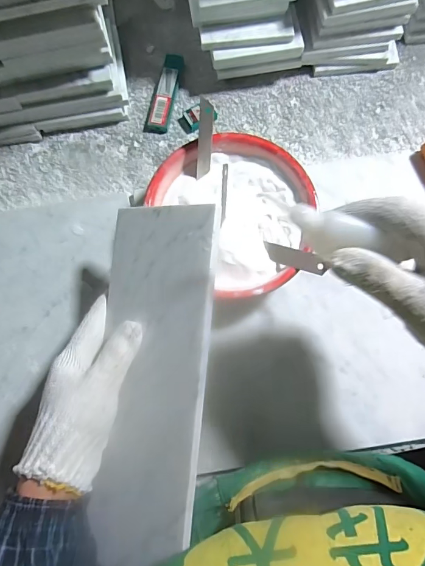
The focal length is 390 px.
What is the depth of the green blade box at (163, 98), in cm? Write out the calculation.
Edges: (175, 54), (154, 133)
Physical size ≈ 9.8 cm
Size in pixels = √((175 − 154)² + (133 − 54)²) = 82 px
Distance = focal length × physical size / size in pixels = 390 × 9.8 / 82 = 46.6 cm
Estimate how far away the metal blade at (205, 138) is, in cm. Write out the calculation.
Edges: (203, 97), (199, 179)
Physical size ≈ 8.1 cm
Size in pixels = √((203 − 199)² + (179 − 97)²) = 82 px
Distance = focal length × physical size / size in pixels = 390 × 8.1 / 82 = 38.5 cm
